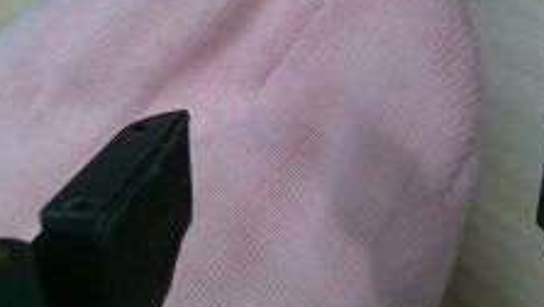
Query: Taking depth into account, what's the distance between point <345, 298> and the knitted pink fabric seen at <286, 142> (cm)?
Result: About 4.8 cm
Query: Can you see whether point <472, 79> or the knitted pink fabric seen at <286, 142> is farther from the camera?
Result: The knitted pink fabric seen at <286, 142>
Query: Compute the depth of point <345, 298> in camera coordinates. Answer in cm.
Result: About 15.0 cm
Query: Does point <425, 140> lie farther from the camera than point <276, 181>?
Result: No
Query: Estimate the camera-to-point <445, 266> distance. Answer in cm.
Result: About 13.8 cm
